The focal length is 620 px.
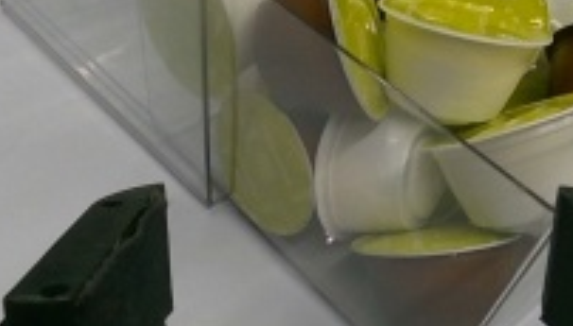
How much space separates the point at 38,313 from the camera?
6.8 cm

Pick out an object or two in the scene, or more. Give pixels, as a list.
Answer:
- box (165, 24)

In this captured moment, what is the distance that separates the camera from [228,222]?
29.8cm

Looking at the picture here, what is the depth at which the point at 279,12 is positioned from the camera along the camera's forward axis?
0.220 metres

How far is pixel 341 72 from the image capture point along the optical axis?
0.210m
